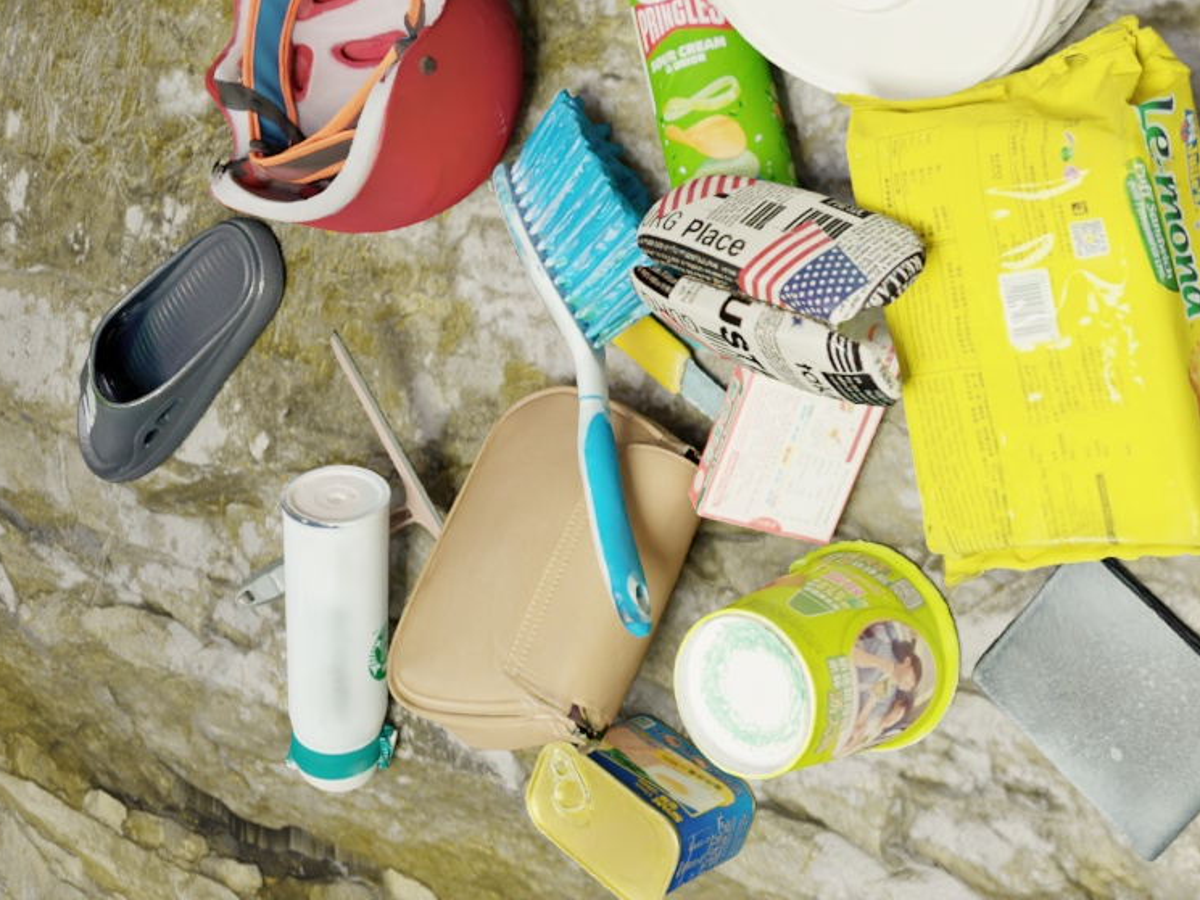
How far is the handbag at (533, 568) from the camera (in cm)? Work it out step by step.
Opposite edges: (633, 409), (470, 745)
True size across the view: about 20.8 cm
Apparent size = sqrt((633 - 470)^2 + (745 - 409)^2) = 373 px
Focal length: about 1480 px
Depth = focal length * true size / apparent size = 1480 * 20.8 / 373 = 82.5 cm
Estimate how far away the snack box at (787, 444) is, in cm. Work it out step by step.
Opposite edges: (708, 438), (857, 479)
True size across the view: about 8.0 cm
Apparent size = sqrt((857 - 708)^2 + (479 - 438)^2) = 155 px
Depth = focal length * true size / apparent size = 1480 * 8.0 / 155 = 76.4 cm
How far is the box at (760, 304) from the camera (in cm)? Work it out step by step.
Opposite edges: (631, 274), (899, 360)
True size across the view: about 13.3 cm
Apparent size = sqrt((899 - 631)^2 + (360 - 274)^2) = 281 px
Depth = focal length * true size / apparent size = 1480 * 13.3 / 281 = 70.0 cm
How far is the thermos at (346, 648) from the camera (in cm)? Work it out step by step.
Opposite edges: (336, 465), (342, 792)
True size across the view: about 21.2 cm
Apparent size = sqrt((342 - 336)^2 + (792 - 465)^2) = 327 px
Depth = focal length * true size / apparent size = 1480 * 21.2 / 327 = 96.0 cm
